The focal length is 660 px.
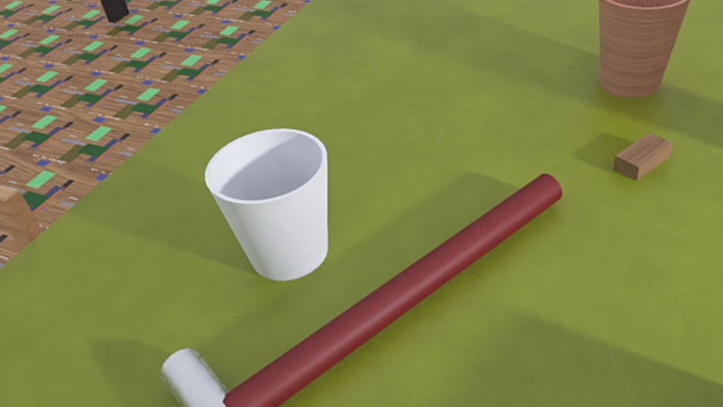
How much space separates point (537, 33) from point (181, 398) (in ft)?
1.818

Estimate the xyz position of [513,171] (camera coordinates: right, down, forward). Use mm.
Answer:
(130, -27, 561)

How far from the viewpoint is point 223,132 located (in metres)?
0.663

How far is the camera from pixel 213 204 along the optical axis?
57.6cm

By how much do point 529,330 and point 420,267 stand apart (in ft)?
0.272

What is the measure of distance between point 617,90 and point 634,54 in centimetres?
4.4

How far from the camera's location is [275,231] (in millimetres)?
452

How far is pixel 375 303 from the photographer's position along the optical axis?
434 mm

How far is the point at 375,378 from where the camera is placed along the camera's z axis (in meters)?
0.420

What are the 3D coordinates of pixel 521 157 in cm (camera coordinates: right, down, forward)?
(14.0, -4.0, 57.4)

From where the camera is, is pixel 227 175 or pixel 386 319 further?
pixel 227 175

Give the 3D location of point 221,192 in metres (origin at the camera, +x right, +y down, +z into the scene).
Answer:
(-0.100, -0.008, 0.476)

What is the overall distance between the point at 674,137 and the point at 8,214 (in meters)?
1.387

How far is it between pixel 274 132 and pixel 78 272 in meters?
0.196

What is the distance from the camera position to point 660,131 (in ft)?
1.901

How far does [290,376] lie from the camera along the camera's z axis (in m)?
0.403

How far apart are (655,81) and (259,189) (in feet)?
1.255

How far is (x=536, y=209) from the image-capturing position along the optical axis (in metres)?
0.497

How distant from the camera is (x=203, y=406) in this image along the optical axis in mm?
390
